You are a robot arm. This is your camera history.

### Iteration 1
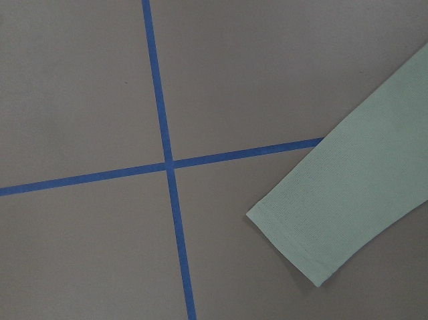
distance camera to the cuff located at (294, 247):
37 cm

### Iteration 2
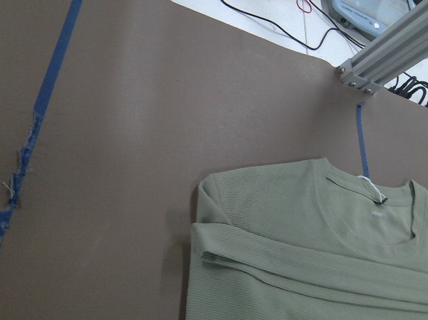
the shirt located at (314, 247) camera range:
35 cm
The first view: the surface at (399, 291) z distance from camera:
37 cm
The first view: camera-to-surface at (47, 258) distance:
38 cm
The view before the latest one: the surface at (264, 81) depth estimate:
39 cm
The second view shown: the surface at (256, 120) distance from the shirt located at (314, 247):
16 cm
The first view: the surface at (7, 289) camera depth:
38 cm
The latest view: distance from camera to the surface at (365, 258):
37 cm
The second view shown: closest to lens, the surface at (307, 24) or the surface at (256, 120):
The surface at (256, 120)
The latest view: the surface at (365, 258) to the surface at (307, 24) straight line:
52 cm
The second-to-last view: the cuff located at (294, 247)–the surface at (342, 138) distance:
15 cm
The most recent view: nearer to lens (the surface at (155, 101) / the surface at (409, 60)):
The surface at (155, 101)
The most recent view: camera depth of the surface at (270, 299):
30 cm
